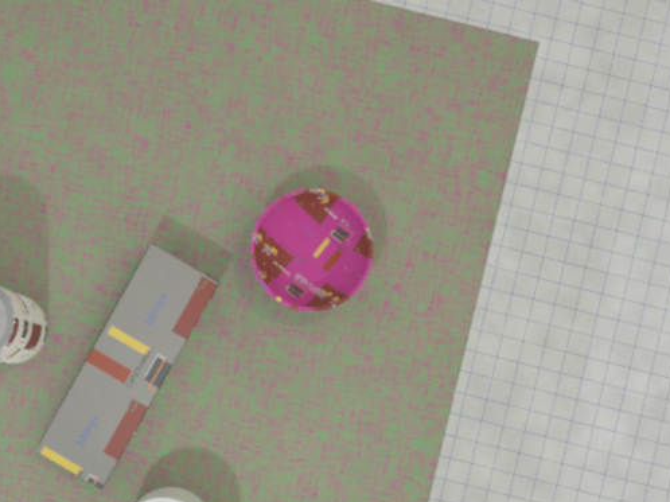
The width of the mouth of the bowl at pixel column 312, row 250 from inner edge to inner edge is 8.7 centimetres.
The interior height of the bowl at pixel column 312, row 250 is 2.8 centimetres.
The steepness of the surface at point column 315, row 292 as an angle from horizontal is 42°.
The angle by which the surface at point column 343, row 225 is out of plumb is 45°.
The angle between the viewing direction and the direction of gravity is 8°.
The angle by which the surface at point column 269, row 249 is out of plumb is 47°.
